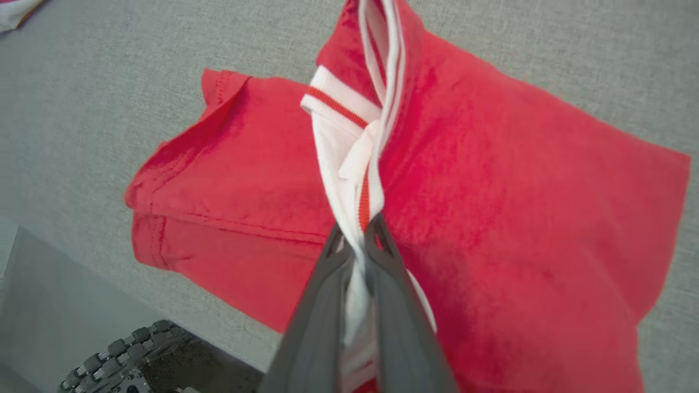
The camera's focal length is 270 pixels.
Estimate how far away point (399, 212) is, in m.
0.134
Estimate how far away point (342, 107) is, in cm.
10.4
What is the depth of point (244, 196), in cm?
14.4
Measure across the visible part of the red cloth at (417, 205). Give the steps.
Real span ≈ 25.8 cm
Opposite edges: (203, 95), (641, 320)
Apparent span = √((641 − 203)² + (320 − 95)²) = 492 px
